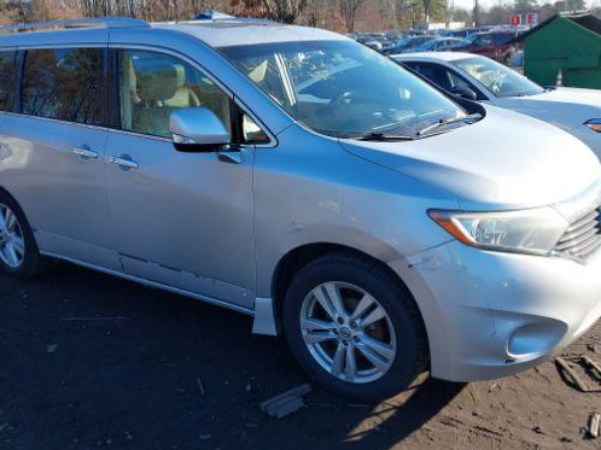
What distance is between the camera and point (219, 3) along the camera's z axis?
2260cm

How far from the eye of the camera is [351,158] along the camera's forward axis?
10.3 feet

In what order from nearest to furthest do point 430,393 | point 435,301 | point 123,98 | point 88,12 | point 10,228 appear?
point 435,301
point 430,393
point 123,98
point 10,228
point 88,12

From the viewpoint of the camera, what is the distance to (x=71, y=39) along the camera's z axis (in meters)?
4.50

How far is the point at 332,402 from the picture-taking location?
343cm

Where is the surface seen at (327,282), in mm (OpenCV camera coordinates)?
(134, 287, 3275)

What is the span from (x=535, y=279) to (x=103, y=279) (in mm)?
3553

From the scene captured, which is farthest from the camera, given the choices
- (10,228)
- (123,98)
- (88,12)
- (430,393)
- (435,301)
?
(88,12)

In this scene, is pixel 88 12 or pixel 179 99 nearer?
pixel 179 99

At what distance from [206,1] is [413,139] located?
19.8 m

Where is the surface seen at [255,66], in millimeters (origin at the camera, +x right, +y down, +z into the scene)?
(-255, -889, 3702)

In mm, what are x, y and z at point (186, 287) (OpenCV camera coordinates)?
(-692, 380, 3979)

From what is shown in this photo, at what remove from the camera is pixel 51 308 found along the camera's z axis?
4.73 meters

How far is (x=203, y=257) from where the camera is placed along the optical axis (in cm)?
378

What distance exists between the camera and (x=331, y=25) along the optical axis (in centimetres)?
5210

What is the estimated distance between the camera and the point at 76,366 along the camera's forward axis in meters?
3.88

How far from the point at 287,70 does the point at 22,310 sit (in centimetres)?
261

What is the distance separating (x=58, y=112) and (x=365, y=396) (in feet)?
9.37

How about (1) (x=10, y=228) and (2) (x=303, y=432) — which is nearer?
(2) (x=303, y=432)

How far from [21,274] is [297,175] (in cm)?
305

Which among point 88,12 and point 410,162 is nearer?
point 410,162

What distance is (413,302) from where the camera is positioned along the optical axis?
3052 mm

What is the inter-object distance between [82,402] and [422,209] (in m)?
2.06
